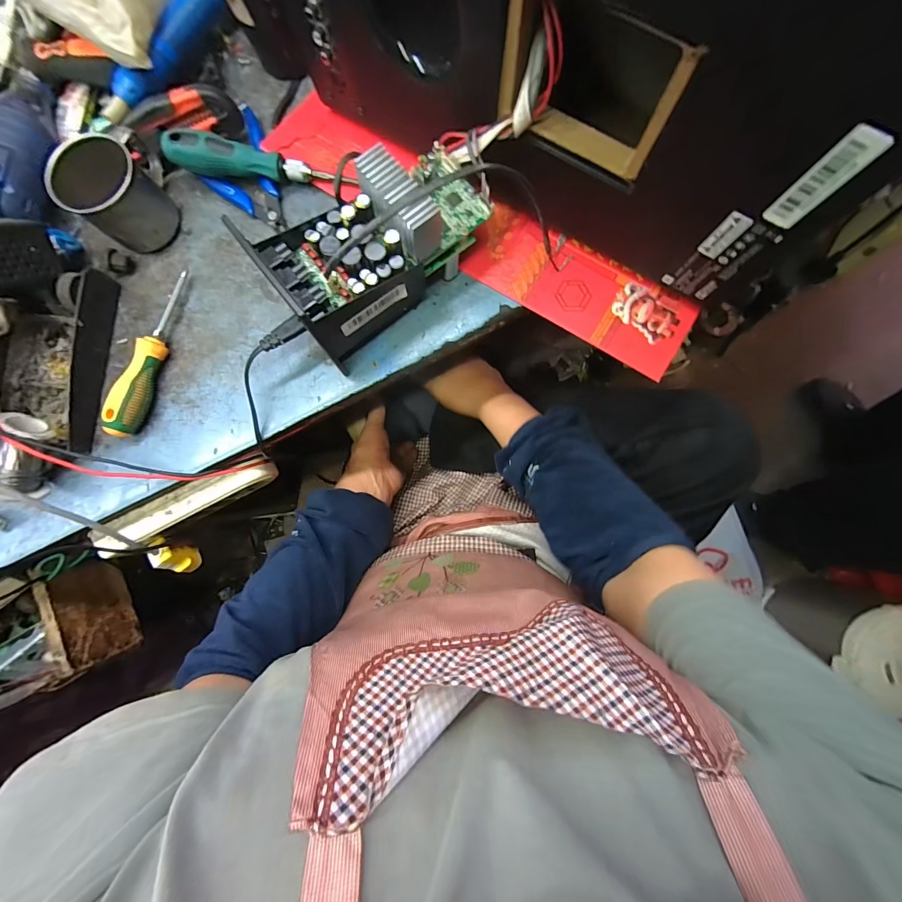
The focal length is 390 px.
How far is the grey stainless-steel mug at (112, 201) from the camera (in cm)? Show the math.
Edges: (52, 153), (179, 231)
Physical span ≈ 13.0 cm
Span in the image = √((179 - 52)² + (231 - 153)²) = 149 px
Distance from the camera = focal length × physical span / span in the image = 390 × 13.0 / 149 = 34.0 cm
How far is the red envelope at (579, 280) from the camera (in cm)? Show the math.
Edges: (475, 235), (682, 345)
Physical span ≈ 21.0 cm
Span in the image = √((682 - 475)² + (345 - 235)²) = 234 px
Distance from the camera = focal length × physical span / span in the image = 390 × 21.0 / 234 = 35.0 cm
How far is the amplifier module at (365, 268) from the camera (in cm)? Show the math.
Edges: (224, 215), (343, 373)
Physical span ≈ 15.8 cm
Span in the image = √((343 - 224)² + (373 - 215)²) = 198 px
Distance from the camera = focal length × physical span / span in the image = 390 × 15.8 / 198 = 31.1 cm
